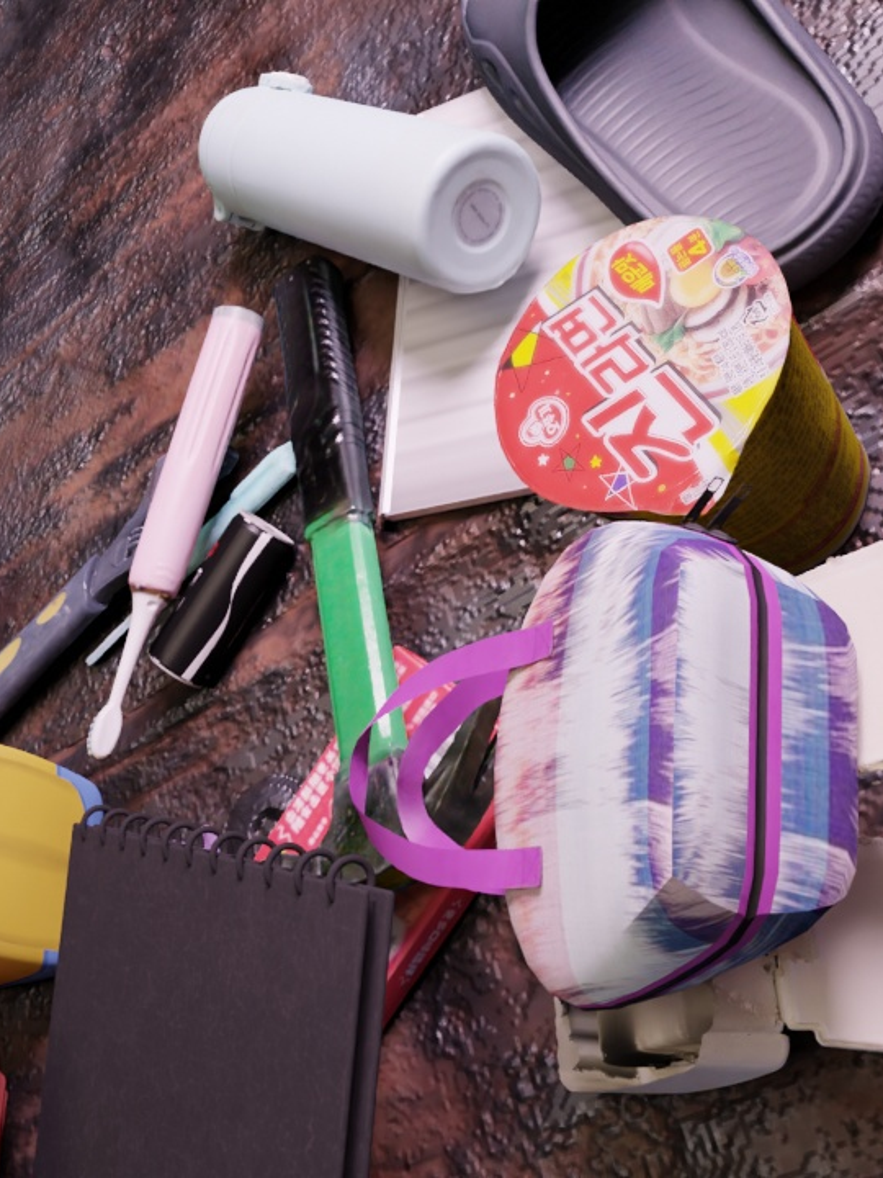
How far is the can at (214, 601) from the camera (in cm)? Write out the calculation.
Edges: (273, 525), (172, 678)
Physical span across the view: about 8.5 cm
Apparent span = sqrt((273 - 172)^2 + (678 - 525)^2) = 183 px
Focal length: about 1500 px
Distance from the camera = focal length * physical span / apparent span = 1500 * 8.5 / 183 = 69.7 cm
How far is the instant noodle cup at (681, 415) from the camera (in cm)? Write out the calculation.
Edges: (498, 439), (859, 439)
Physical span across the view: about 12.2 cm
Apparent span = 859 - 498 = 361 px
Distance from the camera = focal length * physical span / apparent span = 1500 * 12.2 / 361 = 50.7 cm
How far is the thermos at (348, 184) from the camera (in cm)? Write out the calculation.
Edges: (199, 132), (534, 231)
Physical span across the view: about 16.0 cm
Apparent span = sqrt((534 - 199)^2 + (231 - 132)^2) = 349 px
Distance from the camera = focal length * physical span / apparent span = 1500 * 16.0 / 349 = 68.8 cm
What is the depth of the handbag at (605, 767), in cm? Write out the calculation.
Edges: (347, 763), (857, 763)
Physical span across the view: about 15.4 cm
Apparent span = 857 - 347 = 510 px
Distance from the camera = focal length * physical span / apparent span = 1500 * 15.4 / 510 = 45.3 cm
